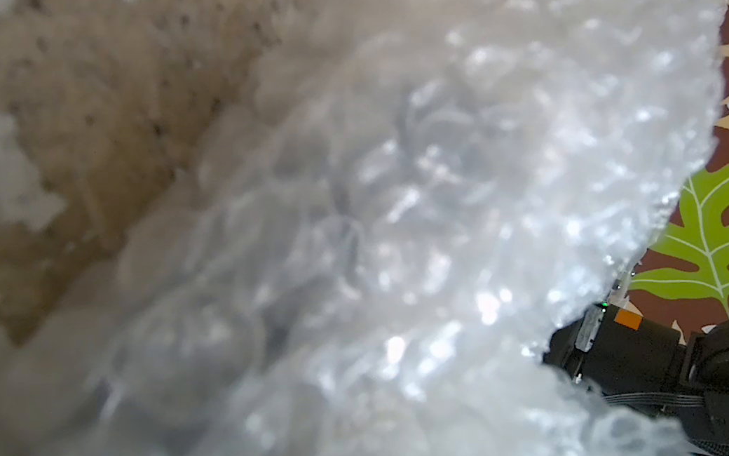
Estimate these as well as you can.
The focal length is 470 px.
Let me know the depth of pixel column 607, row 276. [centimeters] Roughly is fine.

approximately 9cm

Figure out whether pixel column 128, row 68 or pixel column 642, row 419 is nearer the camera.

pixel column 128, row 68

So how far away from us is pixel column 654, row 233 in this picture in centimeters? Roughly is fine.

approximately 10cm

Depth of pixel column 178, row 161 from the viewer in centimeters? Roughly is fine.

approximately 7cm

Estimate how far from the lens pixel column 30, row 330 is. [centimeters] Roughly is fine.

approximately 6cm

What is the depth value of pixel column 97, row 70 in centimeters? Roughly is fine.

approximately 6cm

